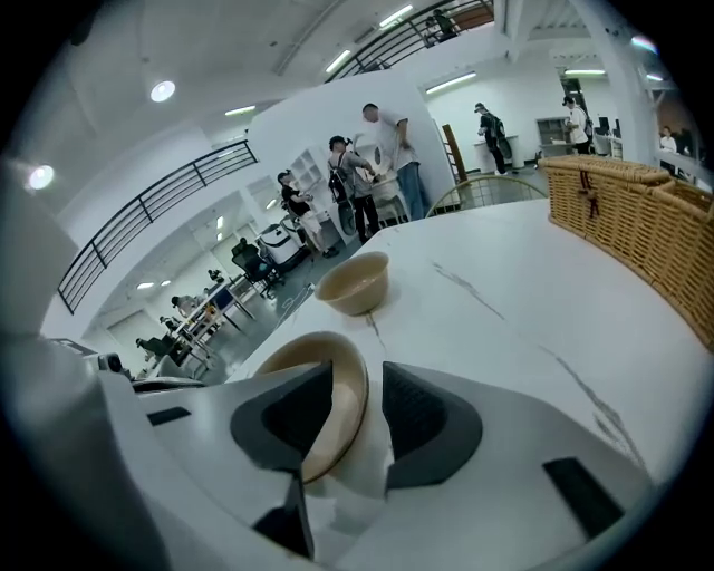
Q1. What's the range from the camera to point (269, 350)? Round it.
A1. Its depth is about 26 cm.

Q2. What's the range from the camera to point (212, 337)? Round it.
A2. Its depth is about 305 cm.

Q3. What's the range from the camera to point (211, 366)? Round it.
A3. Its depth is about 204 cm.

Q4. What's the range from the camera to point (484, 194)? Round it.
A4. Its depth is about 209 cm.

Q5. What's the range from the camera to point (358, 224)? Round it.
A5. Its depth is about 238 cm.

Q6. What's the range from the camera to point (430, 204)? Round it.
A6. Its depth is about 214 cm.

